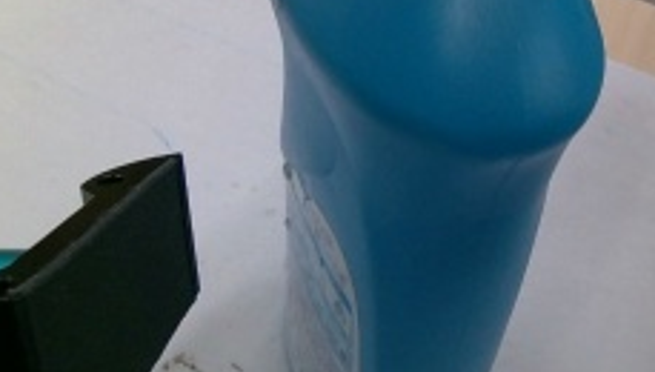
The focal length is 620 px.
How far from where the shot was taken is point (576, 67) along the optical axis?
91mm

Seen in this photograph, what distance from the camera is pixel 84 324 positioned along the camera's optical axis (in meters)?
0.076

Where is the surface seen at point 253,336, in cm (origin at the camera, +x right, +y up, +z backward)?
(-2.6, -5.5, -23.6)

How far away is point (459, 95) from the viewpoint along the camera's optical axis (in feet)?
0.285

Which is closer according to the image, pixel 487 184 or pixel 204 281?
pixel 487 184

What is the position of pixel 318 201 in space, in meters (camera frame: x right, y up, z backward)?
(-0.001, -0.003, -0.124)

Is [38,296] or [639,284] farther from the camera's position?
[639,284]

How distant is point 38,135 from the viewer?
30.3 centimetres

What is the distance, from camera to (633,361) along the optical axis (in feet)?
0.743

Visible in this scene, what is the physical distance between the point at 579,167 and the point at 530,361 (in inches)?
4.36

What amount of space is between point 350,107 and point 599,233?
0.694 feet

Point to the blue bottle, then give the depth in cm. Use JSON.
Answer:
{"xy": [424, 181], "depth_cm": 9.7}

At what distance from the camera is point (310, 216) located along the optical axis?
0.433ft

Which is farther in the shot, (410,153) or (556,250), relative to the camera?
(556,250)

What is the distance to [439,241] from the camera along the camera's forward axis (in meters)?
0.109

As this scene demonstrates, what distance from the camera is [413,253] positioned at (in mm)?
113

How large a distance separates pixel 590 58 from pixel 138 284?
75mm

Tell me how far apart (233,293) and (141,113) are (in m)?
0.114
